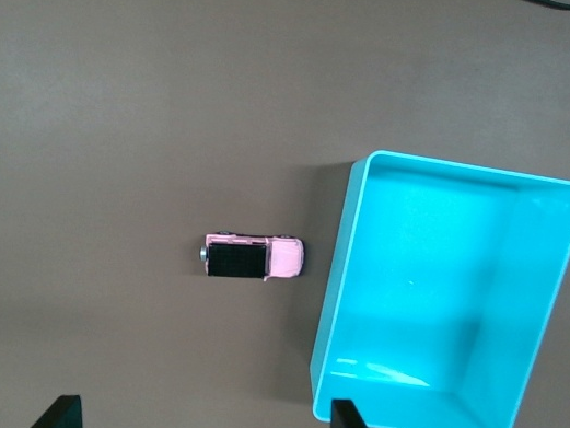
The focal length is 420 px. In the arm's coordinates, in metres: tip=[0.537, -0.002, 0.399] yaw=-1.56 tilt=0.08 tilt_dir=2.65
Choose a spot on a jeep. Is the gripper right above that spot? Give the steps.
Jeep: pixel (251, 257)
Where the gripper would land: (237, 247)
Error right in the picture ≈ 0.016 m
Error up in the picture ≈ -0.013 m
Picture right, in the arm's axes = (cos(yaw), sin(yaw)) = (cos(-1.56), sin(-1.56)) = (0.011, -1.000)
Picture up, in the arm's axes = (-sin(yaw), cos(yaw)) = (1.000, 0.011)
Move = error right * picture right + error up * picture up = 0.016 * (0.011, -1.000) + (-0.013) * (1.000, 0.011) = (-0.013, -0.016) m
New position = tip + move = (0.537, -0.002) + (-0.013, -0.016) = (0.524, -0.018) m
Distance to move = sqrt((-0.013)^2 + (-0.016)^2) = 0.021 m
Lined up (within 0.02 m)? 0.021 >= 0.02, so no
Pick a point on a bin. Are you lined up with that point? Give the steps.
Bin: pixel (333, 305)
Where the gripper would land: (237, 247)
Error right in the picture ≈ 0.107 m
Error up in the picture ≈ -0.059 m
Picture right, in the arm's axes = (cos(yaw), sin(yaw)) = (cos(-1.56), sin(-1.56)) = (0.011, -1.000)
Picture up, in the arm's axes = (-sin(yaw), cos(yaw)) = (1.000, 0.011)
Move = error right * picture right + error up * picture up = 0.107 * (0.011, -1.000) + (-0.059) * (1.000, 0.011) = (-0.058, -0.108) m
New position = tip + move = (0.537, -0.002) + (-0.058, -0.108) = (0.479, -0.110) m
Distance to move = sqrt((-0.058)^2 + (-0.108)^2) = 0.123 m
Lined up (within 0.02 m)? 0.123 >= 0.02, so no
